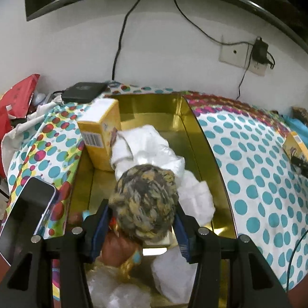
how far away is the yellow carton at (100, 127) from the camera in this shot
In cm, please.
about 14.2 centimetres

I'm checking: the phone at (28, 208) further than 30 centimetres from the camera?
no

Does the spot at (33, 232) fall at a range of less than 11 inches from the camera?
yes

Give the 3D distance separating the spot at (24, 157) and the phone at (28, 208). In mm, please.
about 160 millimetres

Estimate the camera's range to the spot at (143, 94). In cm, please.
about 26.4 centimetres

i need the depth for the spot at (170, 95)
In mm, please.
about 267 millimetres

